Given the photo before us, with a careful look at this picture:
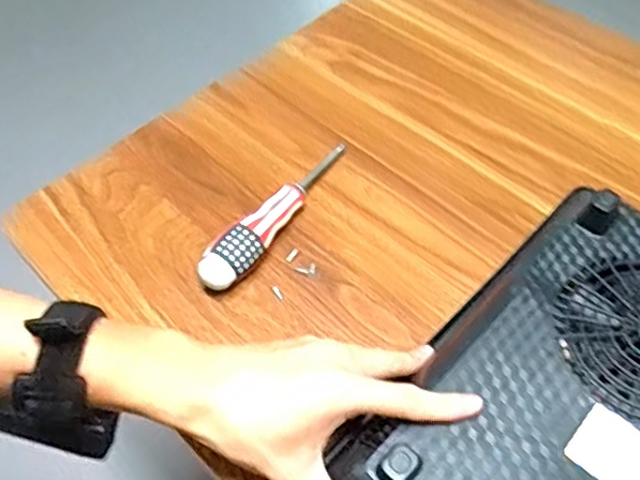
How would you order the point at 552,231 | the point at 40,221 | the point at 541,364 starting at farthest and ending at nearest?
1. the point at 40,221
2. the point at 552,231
3. the point at 541,364

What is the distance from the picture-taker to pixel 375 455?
14.91 inches

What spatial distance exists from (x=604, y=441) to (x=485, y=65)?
1.357 feet

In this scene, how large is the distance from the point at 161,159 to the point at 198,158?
3.4 cm

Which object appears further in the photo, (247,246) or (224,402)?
(247,246)

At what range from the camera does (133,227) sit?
21.79 inches

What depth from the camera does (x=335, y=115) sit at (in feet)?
2.049

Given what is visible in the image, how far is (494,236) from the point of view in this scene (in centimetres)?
53.0

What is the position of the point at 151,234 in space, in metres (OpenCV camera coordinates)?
(-0.143, -0.005, 0.549)

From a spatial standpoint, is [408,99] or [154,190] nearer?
[154,190]

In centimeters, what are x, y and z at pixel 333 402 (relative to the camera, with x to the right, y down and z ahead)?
(0.8, 9.1, 36.1)

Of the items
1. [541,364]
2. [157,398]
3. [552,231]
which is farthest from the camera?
[552,231]

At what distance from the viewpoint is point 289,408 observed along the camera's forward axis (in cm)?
35.6

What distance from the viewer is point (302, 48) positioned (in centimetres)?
68.5

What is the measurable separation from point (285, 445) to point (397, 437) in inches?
2.73

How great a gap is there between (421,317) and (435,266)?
5.0 cm

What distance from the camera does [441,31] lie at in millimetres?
683

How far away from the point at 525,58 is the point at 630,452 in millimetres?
432

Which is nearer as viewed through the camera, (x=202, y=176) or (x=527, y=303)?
(x=527, y=303)

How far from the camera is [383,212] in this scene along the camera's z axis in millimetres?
555

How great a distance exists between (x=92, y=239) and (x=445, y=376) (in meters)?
0.319

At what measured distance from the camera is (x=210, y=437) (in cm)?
34.6

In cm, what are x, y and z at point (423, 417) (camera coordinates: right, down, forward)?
(6.0, 10.3, 37.5)
